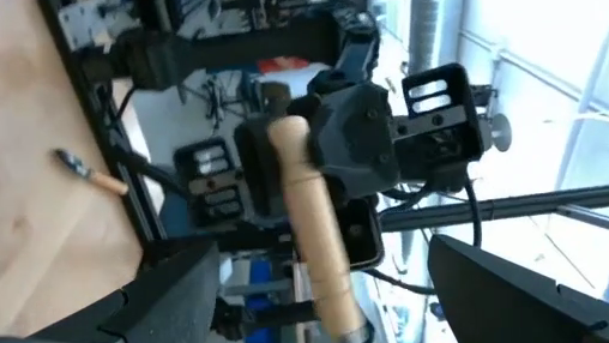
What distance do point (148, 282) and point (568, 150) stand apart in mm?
3471

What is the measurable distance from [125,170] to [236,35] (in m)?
0.304

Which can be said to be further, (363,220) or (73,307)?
(73,307)

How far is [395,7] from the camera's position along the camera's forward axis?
4868mm

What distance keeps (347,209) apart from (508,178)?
396.6 cm

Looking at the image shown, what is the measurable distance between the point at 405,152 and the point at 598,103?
308.8cm

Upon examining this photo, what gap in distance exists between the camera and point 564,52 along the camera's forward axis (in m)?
2.939

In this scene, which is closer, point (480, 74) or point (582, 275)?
point (582, 275)

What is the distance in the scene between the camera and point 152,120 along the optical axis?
2883mm

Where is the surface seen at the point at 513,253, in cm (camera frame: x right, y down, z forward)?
(196.1, 77.4, 369.9)

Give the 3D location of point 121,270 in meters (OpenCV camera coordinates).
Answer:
(-0.311, 0.168, 0.638)

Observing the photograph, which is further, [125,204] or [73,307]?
[125,204]

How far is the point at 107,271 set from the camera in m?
0.593

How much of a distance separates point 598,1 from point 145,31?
3.055m

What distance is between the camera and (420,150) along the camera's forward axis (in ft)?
0.765

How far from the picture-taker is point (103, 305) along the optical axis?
0.065m

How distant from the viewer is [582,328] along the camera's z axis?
0.060 metres

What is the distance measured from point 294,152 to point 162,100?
3223 millimetres

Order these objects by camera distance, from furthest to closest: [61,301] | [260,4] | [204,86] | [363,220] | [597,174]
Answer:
[204,86], [260,4], [597,174], [61,301], [363,220]

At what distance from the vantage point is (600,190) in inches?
29.95

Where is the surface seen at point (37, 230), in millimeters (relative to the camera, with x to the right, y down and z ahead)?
(-319, 71, 444)

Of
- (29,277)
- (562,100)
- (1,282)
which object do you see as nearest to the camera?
(1,282)

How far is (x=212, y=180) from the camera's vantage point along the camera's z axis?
0.257 meters
